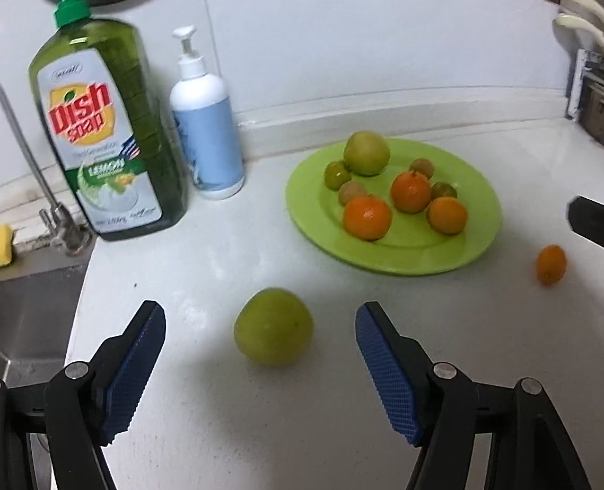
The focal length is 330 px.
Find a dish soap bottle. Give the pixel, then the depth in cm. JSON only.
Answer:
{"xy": [105, 137], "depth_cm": 22.9}

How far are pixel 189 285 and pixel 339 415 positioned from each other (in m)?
0.161

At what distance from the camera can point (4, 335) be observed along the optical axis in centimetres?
34.9

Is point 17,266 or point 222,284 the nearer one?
point 222,284

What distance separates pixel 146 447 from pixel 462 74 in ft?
1.927

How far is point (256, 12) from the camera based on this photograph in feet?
0.984

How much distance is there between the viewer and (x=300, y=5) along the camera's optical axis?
12.04 inches

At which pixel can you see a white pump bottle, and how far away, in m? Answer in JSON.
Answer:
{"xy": [209, 127], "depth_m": 0.287}

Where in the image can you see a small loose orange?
[551, 265]

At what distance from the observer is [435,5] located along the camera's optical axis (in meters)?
0.335

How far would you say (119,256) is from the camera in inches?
11.52

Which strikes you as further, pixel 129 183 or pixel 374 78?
pixel 374 78

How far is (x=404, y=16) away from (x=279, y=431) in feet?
1.540

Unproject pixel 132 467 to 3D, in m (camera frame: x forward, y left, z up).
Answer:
(0.150, 0.100, -0.145)

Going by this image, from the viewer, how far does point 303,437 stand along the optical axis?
172mm

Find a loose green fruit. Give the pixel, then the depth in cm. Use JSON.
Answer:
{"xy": [273, 327], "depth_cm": 18.3}

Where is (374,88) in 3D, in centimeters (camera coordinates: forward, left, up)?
(40.4, -10.5, 21.1)

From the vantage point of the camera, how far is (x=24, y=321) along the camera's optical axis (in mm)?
340

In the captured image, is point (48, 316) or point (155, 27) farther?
point (48, 316)

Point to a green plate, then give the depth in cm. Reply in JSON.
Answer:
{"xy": [471, 201], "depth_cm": 30.5}

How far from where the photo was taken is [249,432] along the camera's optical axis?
174 mm

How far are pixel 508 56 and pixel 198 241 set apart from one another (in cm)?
57.2
